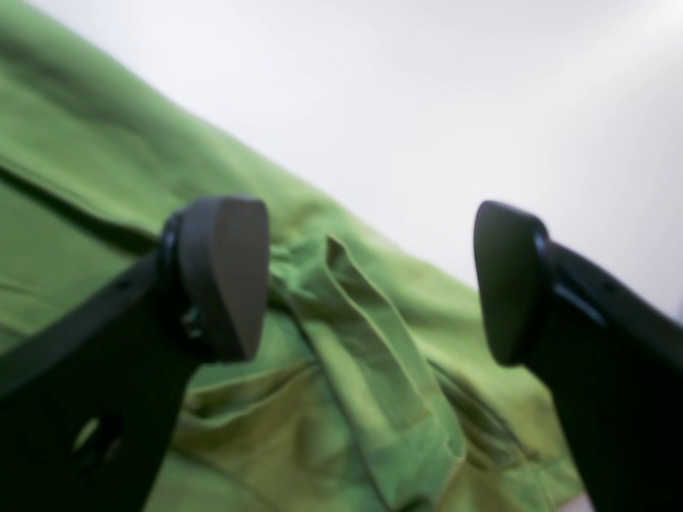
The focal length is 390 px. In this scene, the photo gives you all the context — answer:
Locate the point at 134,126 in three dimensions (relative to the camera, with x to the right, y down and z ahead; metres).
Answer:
(-0.088, -0.056, 0.175)

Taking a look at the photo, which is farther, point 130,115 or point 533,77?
point 533,77

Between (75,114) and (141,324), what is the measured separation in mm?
146

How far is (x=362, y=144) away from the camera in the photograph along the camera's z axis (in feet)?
0.66

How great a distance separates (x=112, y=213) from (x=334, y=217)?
9.5 centimetres

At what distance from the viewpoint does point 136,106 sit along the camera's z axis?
6.85 inches

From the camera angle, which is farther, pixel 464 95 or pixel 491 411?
pixel 464 95

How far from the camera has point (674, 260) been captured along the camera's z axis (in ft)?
0.80

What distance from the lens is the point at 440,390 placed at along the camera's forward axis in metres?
0.16

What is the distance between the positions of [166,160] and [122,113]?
0.03 m

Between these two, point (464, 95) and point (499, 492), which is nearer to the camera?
point (499, 492)

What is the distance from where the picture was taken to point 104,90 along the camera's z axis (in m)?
0.17

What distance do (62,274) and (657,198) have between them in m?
0.34

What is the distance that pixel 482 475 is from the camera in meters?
0.18

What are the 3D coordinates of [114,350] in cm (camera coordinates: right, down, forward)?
(-3.7, 1.6, 6.7)

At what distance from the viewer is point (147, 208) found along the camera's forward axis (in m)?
0.18

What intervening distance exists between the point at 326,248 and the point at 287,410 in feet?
0.24

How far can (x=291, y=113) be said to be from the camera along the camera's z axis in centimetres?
19.4

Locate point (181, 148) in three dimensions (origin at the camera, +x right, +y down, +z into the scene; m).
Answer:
(-0.070, -0.047, 0.177)

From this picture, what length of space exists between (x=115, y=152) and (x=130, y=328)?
13.5 cm

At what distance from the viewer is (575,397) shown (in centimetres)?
6.8
